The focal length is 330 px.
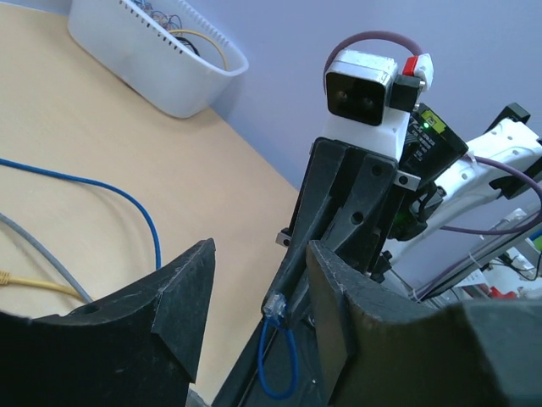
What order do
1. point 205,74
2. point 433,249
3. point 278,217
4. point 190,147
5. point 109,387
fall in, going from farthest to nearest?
point 433,249 → point 278,217 → point 190,147 → point 205,74 → point 109,387

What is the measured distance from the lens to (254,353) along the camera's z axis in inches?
16.91

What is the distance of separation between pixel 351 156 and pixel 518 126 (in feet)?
1.09

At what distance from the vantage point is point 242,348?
1.385 feet

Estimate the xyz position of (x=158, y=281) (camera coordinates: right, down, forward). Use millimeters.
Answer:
(-33, 21, 95)

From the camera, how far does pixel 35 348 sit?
1.67 inches

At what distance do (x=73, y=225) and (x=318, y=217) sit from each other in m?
0.31

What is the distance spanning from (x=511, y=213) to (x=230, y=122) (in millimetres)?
707

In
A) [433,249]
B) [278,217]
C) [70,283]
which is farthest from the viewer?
[433,249]

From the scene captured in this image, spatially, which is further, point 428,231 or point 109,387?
point 428,231

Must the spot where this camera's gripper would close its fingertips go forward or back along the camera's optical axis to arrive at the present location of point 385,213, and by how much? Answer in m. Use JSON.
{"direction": "forward", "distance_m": 0.095}

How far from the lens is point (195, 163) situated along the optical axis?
630 millimetres

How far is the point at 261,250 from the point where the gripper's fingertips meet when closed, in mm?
440

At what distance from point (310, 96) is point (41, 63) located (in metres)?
0.54

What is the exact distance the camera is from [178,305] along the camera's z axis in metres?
0.09

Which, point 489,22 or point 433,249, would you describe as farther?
point 433,249

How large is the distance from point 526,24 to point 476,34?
0.08m

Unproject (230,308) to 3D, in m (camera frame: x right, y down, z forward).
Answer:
(-0.058, 0.136, 0.453)

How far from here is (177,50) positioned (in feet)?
1.89

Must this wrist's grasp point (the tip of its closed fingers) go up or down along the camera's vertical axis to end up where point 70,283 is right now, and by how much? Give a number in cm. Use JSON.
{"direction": "down", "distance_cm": 6.0}

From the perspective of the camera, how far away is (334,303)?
0.08m

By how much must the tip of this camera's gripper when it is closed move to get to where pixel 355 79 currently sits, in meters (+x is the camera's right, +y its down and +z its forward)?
(0.057, -0.096, 0.056)

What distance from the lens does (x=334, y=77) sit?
211 mm

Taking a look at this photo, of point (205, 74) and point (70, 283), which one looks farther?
point (205, 74)

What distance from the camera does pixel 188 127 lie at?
0.70m

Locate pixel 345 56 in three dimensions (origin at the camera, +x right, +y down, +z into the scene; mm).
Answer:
(47, -98, 214)

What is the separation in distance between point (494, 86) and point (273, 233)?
550 millimetres
